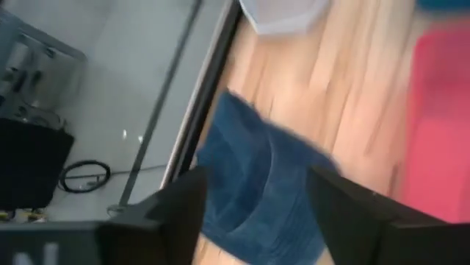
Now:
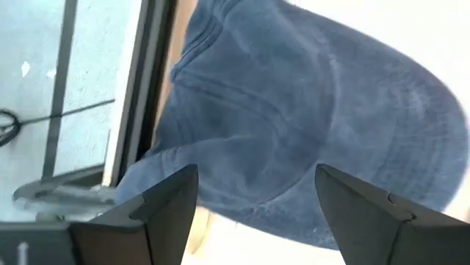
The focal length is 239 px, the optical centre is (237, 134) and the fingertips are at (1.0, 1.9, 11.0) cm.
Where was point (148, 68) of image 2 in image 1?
[187, 144]
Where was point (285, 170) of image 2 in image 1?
[238, 210]
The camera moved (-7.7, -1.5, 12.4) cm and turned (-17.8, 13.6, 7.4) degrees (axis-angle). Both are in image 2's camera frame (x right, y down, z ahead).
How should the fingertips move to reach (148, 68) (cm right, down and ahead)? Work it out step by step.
Same point in image 1: (187, 144)
Lens distortion: small, but there's too little parallax to triangulate reliably
Depth by eye ≈ 16.4 cm
Right of the camera = (x - centre x) × depth / focal length = (148 - 237) × 16.4 / 239 = -6.1 cm
Down from the camera = (y - centre y) × depth / focal length = (68 - 134) × 16.4 / 239 = -4.5 cm
Offset = (right, down, depth) - fingertips = (-6.1, -4.5, 16.4) - (1.0, 1.9, 11.0) = (-7.1, -6.4, 5.4) cm
Between the fingers? no
